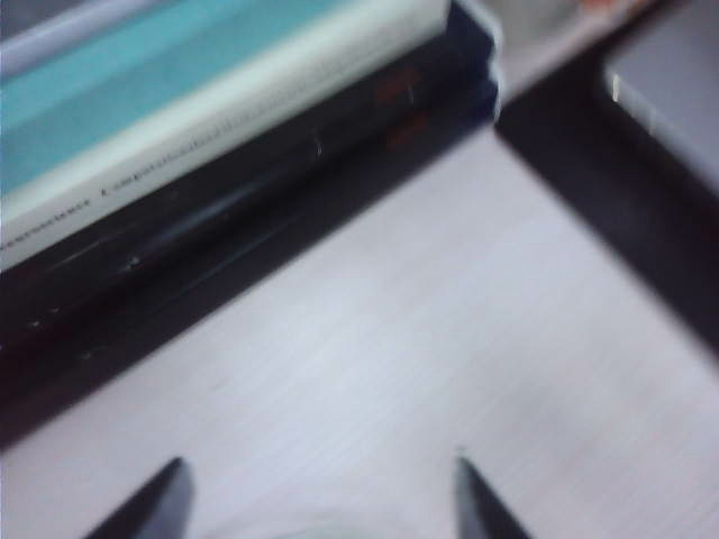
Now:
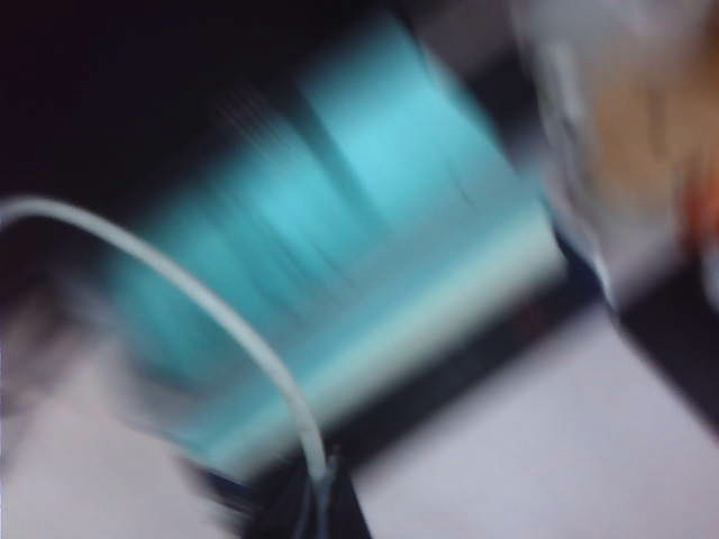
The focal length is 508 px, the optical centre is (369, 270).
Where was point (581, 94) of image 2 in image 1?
out of view
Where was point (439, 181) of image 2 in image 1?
out of view
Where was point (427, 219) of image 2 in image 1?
out of view
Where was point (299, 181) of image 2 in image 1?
out of view
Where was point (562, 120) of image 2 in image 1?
out of view
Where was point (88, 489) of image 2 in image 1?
out of view
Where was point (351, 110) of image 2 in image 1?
out of view
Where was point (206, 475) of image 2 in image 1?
out of view
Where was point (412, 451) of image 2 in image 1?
[211, 315]
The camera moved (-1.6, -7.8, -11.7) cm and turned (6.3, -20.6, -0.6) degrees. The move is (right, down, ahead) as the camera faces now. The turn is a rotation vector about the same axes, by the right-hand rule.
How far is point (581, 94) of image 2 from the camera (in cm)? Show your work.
In image 1: out of view, so can't triangulate
Depth by eye ≈ 34.7 cm
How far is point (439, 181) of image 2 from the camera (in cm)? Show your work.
In image 1: out of view, so can't triangulate
Depth by eye ≈ 30.6 cm
